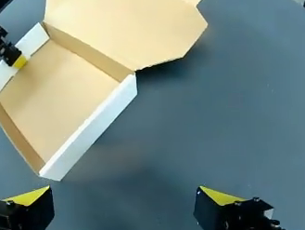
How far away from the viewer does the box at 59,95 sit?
Its depth is about 23.6 cm.

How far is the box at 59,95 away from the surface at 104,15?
Estimated: 12.6 cm.

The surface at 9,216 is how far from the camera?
5.4 cm.

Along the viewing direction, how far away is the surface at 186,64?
About 24.7 cm.

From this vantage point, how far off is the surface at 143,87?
The camera is 23.6 cm from the surface at 143,87.

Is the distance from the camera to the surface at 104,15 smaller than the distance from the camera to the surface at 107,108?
Nope

